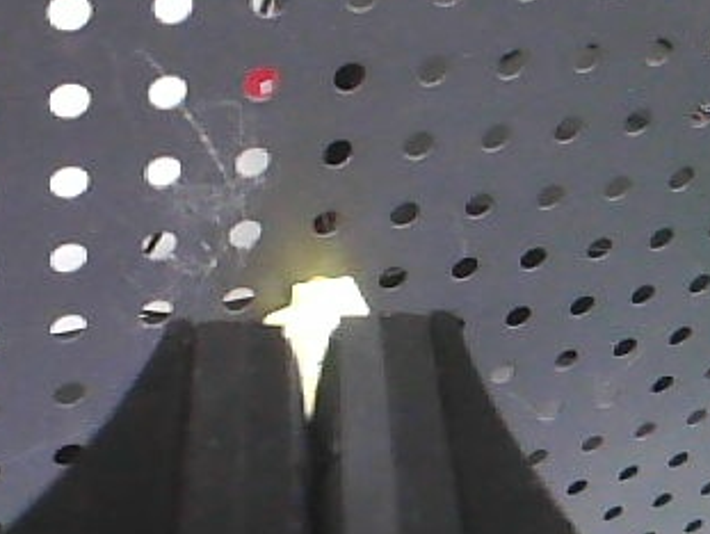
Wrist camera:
The surface at x=448, y=510 sits 8 centimetres from the camera.
The cream switch seen at x=318, y=297 appears at a camera distance of 21 centimetres.
Measured point to point, the cream switch seen at x=318, y=297 and the surface at x=245, y=1 are 6 centimetres apart.
